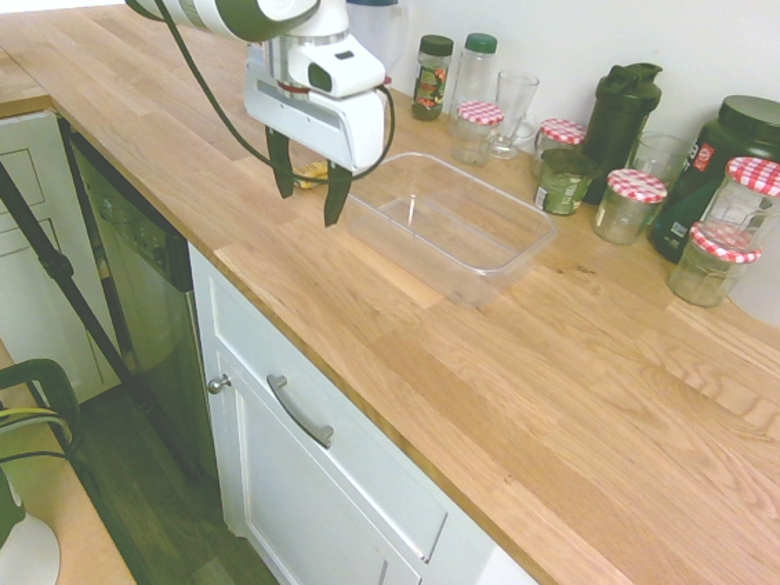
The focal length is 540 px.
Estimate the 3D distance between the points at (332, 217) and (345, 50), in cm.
18.9
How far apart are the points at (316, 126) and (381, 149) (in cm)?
7.4
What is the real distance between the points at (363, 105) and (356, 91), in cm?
1.6
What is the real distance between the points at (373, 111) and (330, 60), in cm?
6.3
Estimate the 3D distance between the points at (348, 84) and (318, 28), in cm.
6.1
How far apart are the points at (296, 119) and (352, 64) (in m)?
0.102
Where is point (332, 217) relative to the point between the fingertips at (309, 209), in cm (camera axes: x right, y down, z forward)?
3.0, 1.3, -4.1
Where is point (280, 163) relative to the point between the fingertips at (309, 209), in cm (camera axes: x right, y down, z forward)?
-3.4, -5.4, -1.5
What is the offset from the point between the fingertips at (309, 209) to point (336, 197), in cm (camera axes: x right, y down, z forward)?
3.6, -0.8, -6.0
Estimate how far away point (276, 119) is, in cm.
61.3
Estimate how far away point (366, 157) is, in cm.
54.6
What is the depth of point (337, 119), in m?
0.544
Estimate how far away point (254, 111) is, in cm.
63.8
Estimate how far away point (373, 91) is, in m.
0.536
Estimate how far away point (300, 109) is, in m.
0.576
